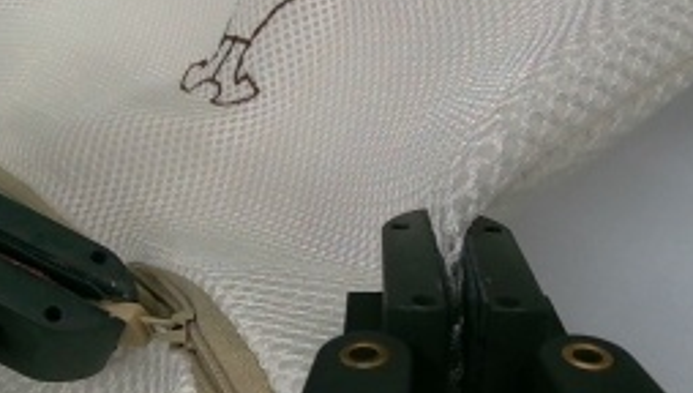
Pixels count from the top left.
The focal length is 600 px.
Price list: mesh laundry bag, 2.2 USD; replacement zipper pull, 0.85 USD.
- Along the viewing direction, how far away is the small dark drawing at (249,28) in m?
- Approx. 0.248 m.
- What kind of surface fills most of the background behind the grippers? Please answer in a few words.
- White mesh fabric.
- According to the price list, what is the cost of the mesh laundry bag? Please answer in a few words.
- 2.2 USD.
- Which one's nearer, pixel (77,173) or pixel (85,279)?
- Pixel (85,279).
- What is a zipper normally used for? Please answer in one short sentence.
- A zipper is normally used to open and close an item such as a bag or garment.
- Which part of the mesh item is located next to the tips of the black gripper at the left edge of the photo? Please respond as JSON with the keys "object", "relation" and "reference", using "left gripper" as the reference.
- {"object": "zipper", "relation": "next to", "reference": "left gripper"}
